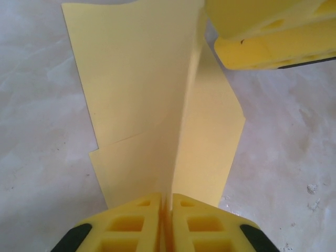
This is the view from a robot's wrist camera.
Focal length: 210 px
the sheet @ (x=136, y=94) L/R of the gripper ... Left.
Image-frame vertical shift to point the fingers at the sheet @ (x=136, y=94) ... Up.
forward gripper travel left to the sheet @ (x=136, y=94) ... 4.8 centimetres.
